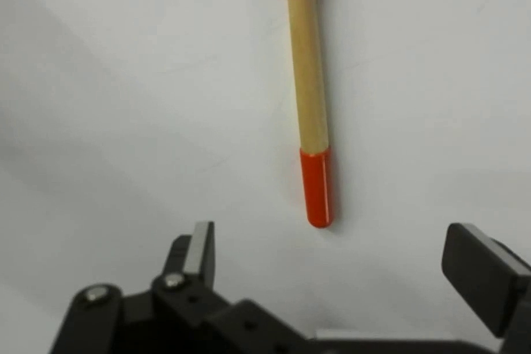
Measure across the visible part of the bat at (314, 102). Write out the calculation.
Real span ~ 1.4 cm
Opposite edges: (296, 104), (325, 101)
Apparent span = sqrt((325 - 296)**2 + (104 - 101)**2) = 29 px
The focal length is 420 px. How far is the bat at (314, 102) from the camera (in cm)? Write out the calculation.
Depth = focal length * real span / apparent span = 420 * 1.4 / 29 = 20.3 cm
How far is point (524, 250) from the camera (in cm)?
25.0
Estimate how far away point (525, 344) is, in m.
0.09
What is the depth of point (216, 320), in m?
0.09
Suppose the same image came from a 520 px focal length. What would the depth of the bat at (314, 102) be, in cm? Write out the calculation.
Depth = focal length * real span / apparent span = 520 * 1.4 / 29 = 25.1 cm
